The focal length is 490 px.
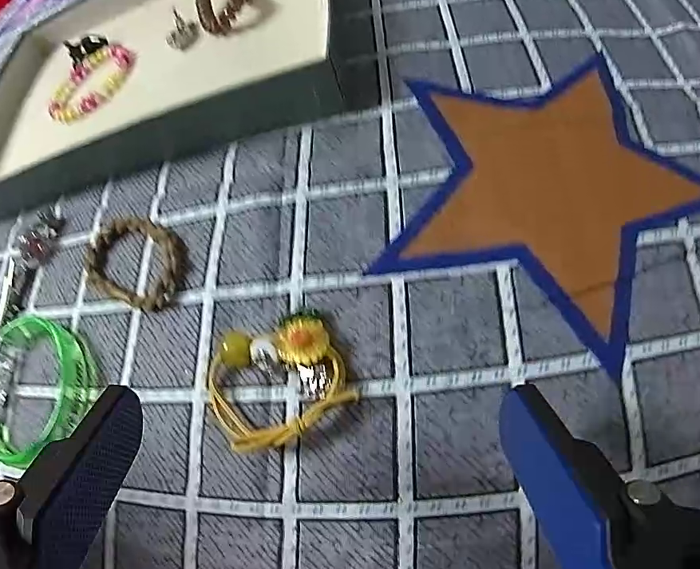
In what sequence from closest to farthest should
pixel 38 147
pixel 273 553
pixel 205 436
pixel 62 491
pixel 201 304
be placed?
pixel 62 491 → pixel 273 553 → pixel 205 436 → pixel 201 304 → pixel 38 147

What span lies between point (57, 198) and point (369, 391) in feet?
0.73

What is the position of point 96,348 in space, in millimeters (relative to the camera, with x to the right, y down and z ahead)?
(-117, 31, 206)

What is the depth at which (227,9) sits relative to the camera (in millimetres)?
266

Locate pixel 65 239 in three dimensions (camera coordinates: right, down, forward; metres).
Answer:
(-0.160, -0.024, 0.243)

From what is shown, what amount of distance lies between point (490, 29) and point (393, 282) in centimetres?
15.5

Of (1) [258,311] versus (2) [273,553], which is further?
(1) [258,311]

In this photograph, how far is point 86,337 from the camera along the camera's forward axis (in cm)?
20.9

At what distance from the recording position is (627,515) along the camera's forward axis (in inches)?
2.70

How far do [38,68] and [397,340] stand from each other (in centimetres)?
41.0

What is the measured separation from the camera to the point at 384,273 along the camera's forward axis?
18.7 centimetres

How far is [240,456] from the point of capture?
169 millimetres

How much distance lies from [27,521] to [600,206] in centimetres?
20.4

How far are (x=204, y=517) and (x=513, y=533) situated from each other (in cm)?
10.8

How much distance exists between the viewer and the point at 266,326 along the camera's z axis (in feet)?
0.62

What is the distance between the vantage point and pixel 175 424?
0.18 metres

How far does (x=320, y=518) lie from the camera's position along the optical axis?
15.3 centimetres

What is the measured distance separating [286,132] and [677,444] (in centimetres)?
21.5

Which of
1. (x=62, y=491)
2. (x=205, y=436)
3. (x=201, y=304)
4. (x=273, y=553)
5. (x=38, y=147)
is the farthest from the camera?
(x=38, y=147)

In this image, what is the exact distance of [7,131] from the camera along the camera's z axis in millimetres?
317

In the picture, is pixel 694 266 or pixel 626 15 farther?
pixel 626 15

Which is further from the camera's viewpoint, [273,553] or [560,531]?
[273,553]

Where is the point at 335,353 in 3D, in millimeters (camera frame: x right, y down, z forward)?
(-5, 25, 175)
